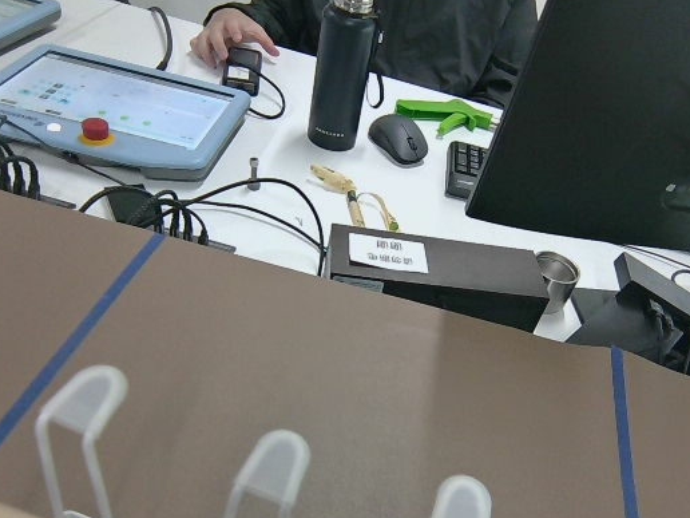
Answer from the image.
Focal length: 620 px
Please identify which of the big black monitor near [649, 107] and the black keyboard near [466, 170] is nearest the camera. It looks like the big black monitor is nearer.
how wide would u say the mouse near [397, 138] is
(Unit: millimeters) The mouse near [397, 138]: about 67 mm.
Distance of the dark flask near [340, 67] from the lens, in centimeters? Approximately 80.2 cm.
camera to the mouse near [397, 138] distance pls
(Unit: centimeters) About 89.8 cm from the camera.
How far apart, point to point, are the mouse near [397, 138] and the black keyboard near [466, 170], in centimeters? Around 11.0 cm.
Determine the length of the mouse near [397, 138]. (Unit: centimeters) Around 9.6 cm, longest side.
